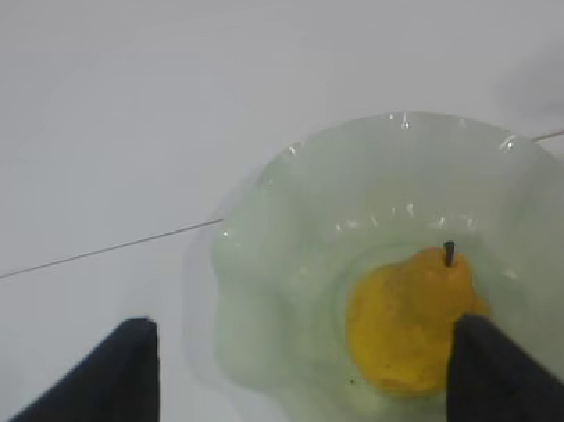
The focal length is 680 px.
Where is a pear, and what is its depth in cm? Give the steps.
Location: (407, 319)
Edges: (351, 352), (483, 300)
Apparent size = sqrt((483 - 351)^2 + (352 - 300)^2) = 142 px
Actual size ≈ 7.1 cm
Distance = focal length * actual size / apparent size = 680 * 7.1 / 142 = 34.0 cm
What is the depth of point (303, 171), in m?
0.422
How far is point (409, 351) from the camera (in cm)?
33.0
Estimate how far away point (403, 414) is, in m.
0.361
